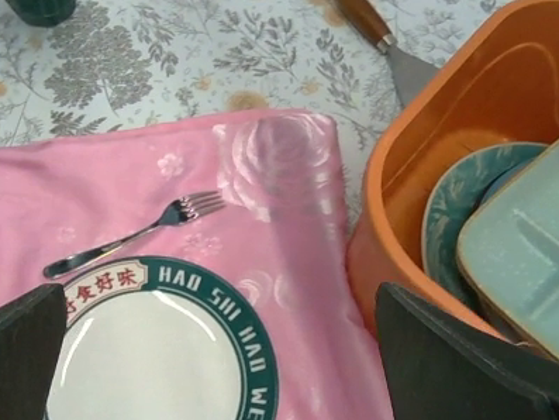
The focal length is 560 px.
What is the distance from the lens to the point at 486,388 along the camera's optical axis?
0.089 meters

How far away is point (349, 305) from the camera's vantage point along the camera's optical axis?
1.352 feet

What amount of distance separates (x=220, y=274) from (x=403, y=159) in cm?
17.3

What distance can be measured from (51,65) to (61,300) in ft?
1.545

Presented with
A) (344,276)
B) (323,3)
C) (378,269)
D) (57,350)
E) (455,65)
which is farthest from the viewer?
(323,3)

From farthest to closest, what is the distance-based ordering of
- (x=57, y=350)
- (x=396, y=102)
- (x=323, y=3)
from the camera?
1. (x=323, y=3)
2. (x=396, y=102)
3. (x=57, y=350)

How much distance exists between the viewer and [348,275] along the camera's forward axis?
1.370 ft

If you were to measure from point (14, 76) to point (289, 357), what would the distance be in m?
0.382

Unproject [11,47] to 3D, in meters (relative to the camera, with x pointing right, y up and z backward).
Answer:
(-0.276, 0.168, -0.549)

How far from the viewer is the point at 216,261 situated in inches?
18.31

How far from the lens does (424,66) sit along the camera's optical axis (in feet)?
1.945

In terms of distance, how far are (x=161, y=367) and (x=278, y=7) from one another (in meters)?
0.406

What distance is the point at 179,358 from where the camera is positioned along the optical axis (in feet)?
1.381

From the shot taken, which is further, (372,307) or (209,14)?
(209,14)

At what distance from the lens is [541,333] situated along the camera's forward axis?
342 millimetres

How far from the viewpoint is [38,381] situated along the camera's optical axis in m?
0.121

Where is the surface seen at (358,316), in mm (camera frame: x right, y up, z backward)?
(57, -78, -411)

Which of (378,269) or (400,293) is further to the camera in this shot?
(378,269)

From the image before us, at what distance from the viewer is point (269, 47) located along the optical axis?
23.11 inches

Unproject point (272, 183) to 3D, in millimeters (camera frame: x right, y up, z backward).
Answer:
(-7, 23, -502)

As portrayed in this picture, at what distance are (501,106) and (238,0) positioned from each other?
29.7 cm

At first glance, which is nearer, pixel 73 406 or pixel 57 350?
pixel 57 350

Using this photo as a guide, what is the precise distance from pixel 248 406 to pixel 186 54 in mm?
356
